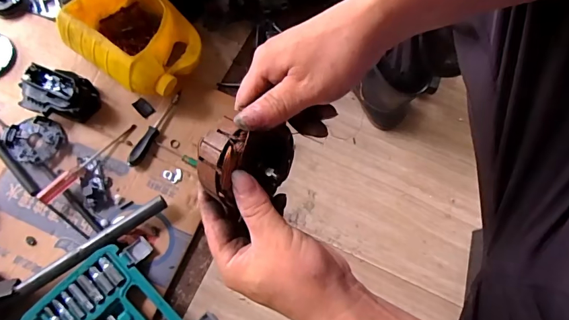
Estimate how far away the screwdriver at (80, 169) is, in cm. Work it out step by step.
Edges: (41, 202), (134, 124)
Actual size parallel to the image plane ~ 21.4 cm
Size in the image = sqrt((134 - 41)**2 + (202 - 124)**2) = 121 px
Focal length ~ 390 px
Depth = focal length * actual size / size in the image = 390 * 21.4 / 121 = 69.0 cm
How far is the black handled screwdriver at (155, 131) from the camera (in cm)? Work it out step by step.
Edges: (178, 91), (132, 166)
Actual size parallel to the image plane ~ 16.4 cm
Size in the image = sqrt((178 - 132)**2 + (166 - 91)**2) = 88 px
Depth = focal length * actual size / size in the image = 390 * 16.4 / 88 = 72.7 cm
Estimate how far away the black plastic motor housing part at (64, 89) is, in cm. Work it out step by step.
Edges: (18, 84), (101, 104)
Actual size parallel to the image plane ~ 15.4 cm
Size in the image = sqrt((101 - 18)**2 + (104 - 84)**2) = 85 px
Depth = focal length * actual size / size in the image = 390 * 15.4 / 85 = 70.7 cm
